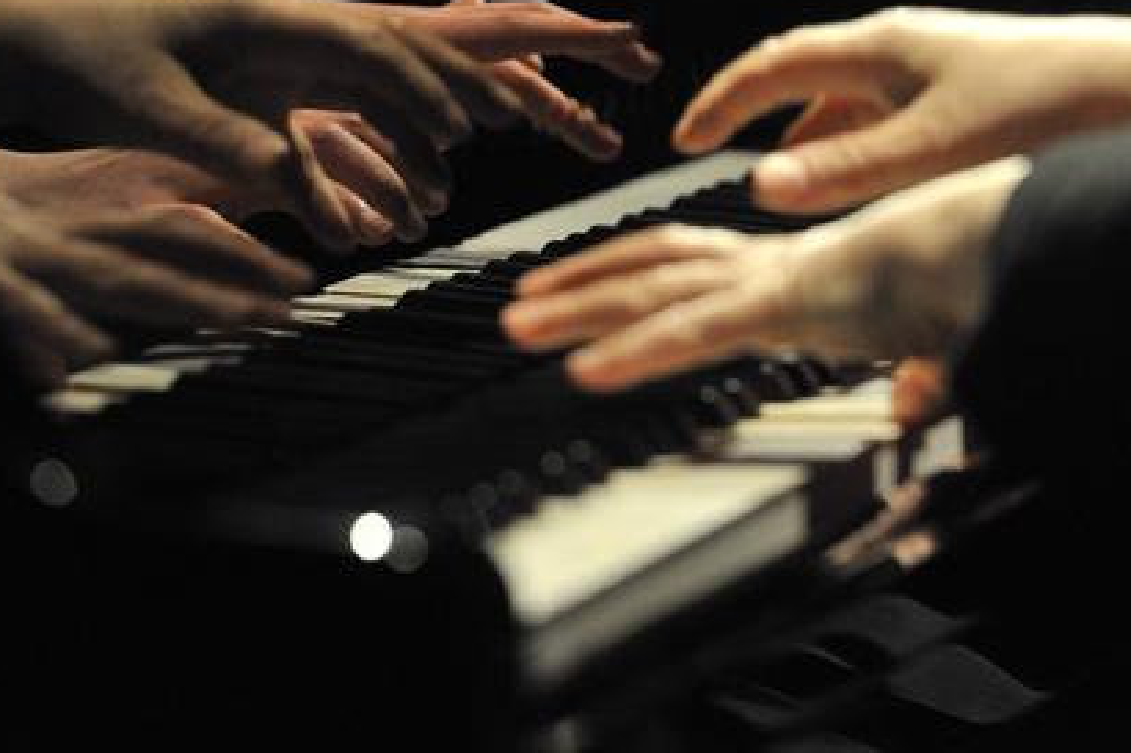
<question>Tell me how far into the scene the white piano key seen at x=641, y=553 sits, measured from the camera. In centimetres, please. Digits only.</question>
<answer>148</answer>
